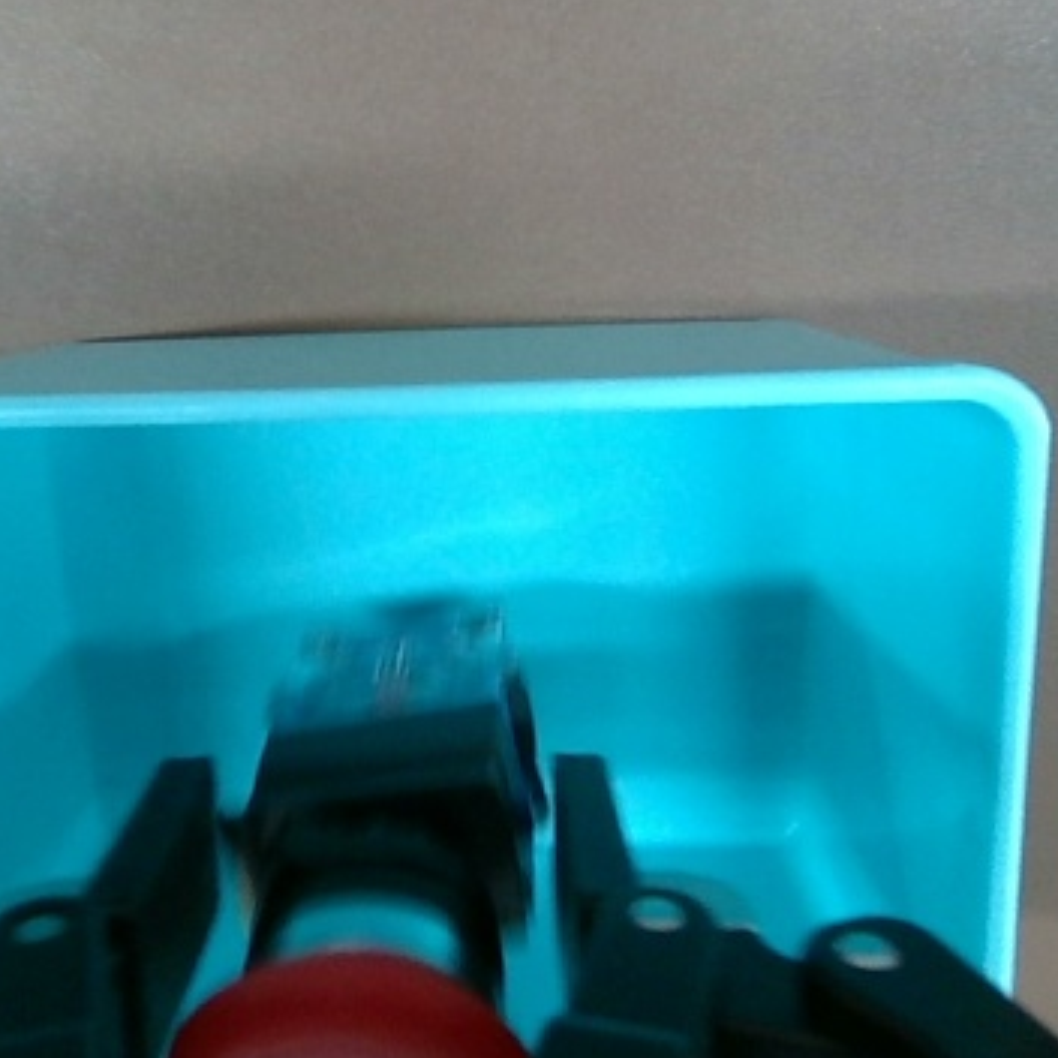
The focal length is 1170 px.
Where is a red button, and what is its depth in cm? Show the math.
Pixel: (323, 1020)
Opposite edges: (190, 1018), (500, 1018)
Size in pixels = 500 - 190 = 310 px
True size ~ 2.7 cm
Distance from the camera = focal length * true size / size in pixels = 1170 * 2.7 / 310 = 10.2 cm
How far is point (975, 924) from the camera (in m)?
0.132
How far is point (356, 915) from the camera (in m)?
0.113
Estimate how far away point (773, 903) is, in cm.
19.7
